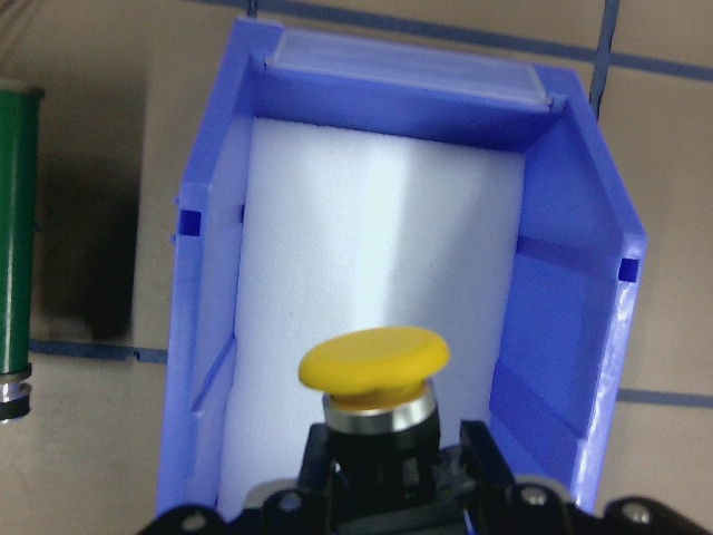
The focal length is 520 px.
sensor-to-yellow button near x=374, y=361 distance (mm) ... 140
sensor-to-spot at x=107, y=490 distance (mm) ... 370
sensor-to-spot at x=586, y=19 distance (mm) ... 352
sensor-to-spot at x=188, y=295 distance (mm) ... 215
sensor-to-spot at x=18, y=88 distance (mm) ... 263
sensor-to-spot at x=354, y=244 distance (mm) ... 327
the spot at x=47, y=241 camera depth (mm) ... 341
